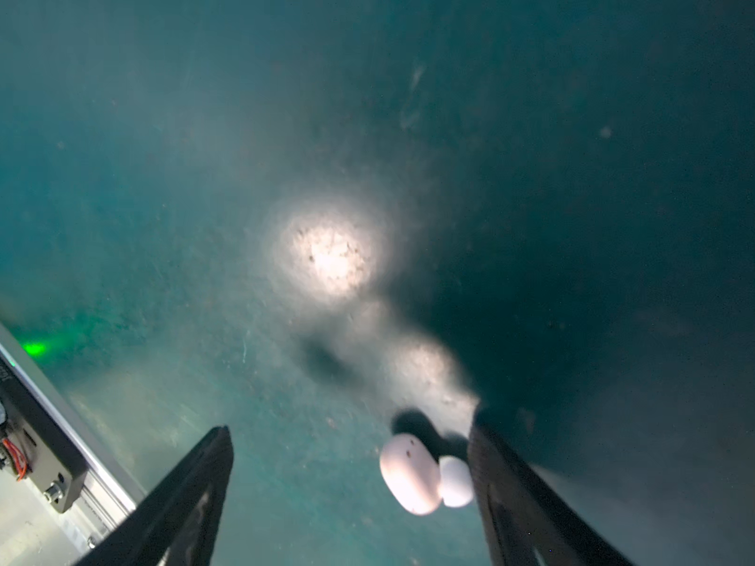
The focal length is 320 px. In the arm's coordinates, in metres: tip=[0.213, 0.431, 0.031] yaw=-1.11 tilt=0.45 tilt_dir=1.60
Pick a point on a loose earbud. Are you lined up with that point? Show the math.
Loose earbud: pixel (412, 473)
Going straight down, the gripper lands at: (365, 402)
Gap right in the image ≈ 0.019 m
Gap up in the image ≈ -0.009 m
Image right, in the arm's axes = (cos(yaw), sin(yaw)) = (cos(-1.11), sin(-1.11)) = (0.445, -0.896)
Image up, in the arm's axes = (-sin(yaw), cos(yaw)) = (0.896, 0.445)
Move = gap right * image right + gap up * image up = 0.019 * (0.445, -0.896) + (-0.009) * (0.896, 0.445) = (0.000, -0.021) m
New position = tip + move = (0.213, 0.431) + (0.000, -0.021) = (0.213, 0.410) m
Distance to move = sqrt(0.000^2 + (-0.021)^2) = 0.021 m
Lined up (within 0.02 m)? 0.021 >= 0.02, so no
